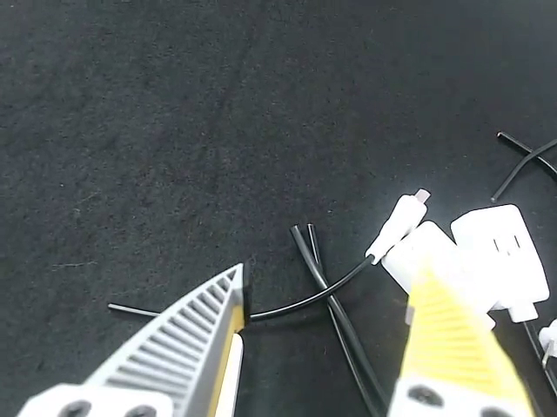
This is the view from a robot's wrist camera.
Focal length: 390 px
Under 480 mm from the camera, the socket block at (500, 252)? Answer in JSON.
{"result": true}
Work out how far point (398, 340) is from the camera's viewpoint. Use mm. Answer in JSON.
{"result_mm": 188}
How far would I have to move to get from point (57, 161) to the socket block at (500, 252) in a straight line? Use mm. Answer in JSON.
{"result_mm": 233}
Which is the closer of the two, point (139, 162) or point (318, 334)? Answer in JSON.
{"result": "point (318, 334)"}
Is point (153, 304) further back in the scene than point (57, 161)? Answer in JSON.
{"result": false}
What's the z-distance of point (387, 102) from the camera? Use mm. Answer in JSON.
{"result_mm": 264}
What distance is point (507, 299) from the camera at? Use mm. Answer in JSON.
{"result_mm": 187}
